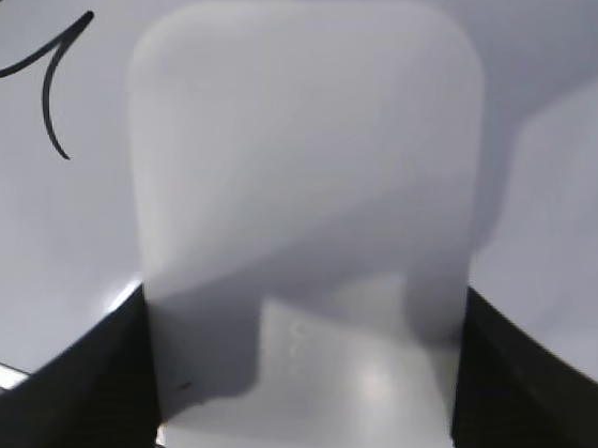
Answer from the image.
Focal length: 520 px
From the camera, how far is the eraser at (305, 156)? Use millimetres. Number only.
96

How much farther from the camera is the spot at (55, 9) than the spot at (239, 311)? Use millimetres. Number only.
61

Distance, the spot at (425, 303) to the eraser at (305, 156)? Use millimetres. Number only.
38

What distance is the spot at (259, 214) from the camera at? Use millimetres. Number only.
98

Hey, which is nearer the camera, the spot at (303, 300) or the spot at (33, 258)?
spot at (303, 300)

